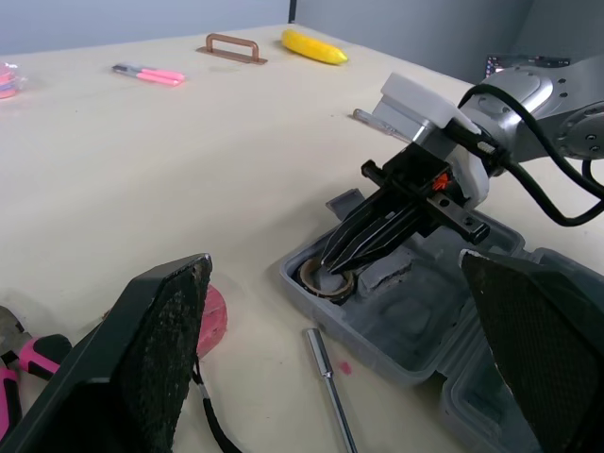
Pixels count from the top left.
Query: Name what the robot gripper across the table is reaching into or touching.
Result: A ring-shaped roll in an open case
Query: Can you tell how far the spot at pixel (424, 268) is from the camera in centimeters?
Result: 28.5 centimeters
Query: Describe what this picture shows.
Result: A robot arm's gripper reaches into an open grey plastic case on a pale table scattered with tools and other small items, while two dark gripper fingers frame the foreground.
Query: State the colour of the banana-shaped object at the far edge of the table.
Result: Yellow
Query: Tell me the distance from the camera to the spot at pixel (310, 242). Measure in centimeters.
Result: 30.0 centimeters
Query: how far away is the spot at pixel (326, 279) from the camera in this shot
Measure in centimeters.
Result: 25.7 centimeters
